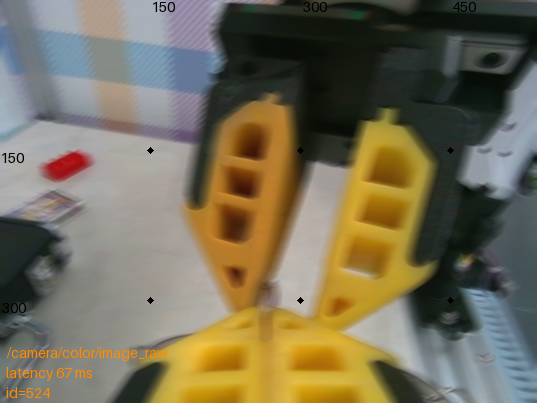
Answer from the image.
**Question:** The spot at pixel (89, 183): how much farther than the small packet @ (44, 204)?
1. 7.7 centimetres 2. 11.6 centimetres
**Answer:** 1

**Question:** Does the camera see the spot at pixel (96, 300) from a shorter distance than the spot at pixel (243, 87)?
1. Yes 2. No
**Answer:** 2

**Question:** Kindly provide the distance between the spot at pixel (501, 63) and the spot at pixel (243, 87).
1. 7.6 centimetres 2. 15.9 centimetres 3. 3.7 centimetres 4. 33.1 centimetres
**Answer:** 1

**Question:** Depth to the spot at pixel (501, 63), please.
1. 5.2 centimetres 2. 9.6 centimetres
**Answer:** 2

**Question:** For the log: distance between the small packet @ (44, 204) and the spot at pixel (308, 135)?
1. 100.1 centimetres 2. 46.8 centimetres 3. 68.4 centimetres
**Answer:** 2

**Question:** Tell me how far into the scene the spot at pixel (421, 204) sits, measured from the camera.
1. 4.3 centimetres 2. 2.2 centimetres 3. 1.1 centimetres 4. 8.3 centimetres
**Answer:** 4

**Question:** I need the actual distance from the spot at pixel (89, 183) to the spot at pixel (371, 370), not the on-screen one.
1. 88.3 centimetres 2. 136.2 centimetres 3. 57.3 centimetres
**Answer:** 3

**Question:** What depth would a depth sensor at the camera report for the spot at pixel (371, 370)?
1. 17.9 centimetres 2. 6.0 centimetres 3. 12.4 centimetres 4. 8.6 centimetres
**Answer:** 2

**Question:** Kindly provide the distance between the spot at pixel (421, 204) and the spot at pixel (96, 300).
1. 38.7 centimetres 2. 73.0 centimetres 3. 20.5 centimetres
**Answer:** 1

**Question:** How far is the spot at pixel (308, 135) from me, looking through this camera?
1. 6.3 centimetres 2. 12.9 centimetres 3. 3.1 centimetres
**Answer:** 2

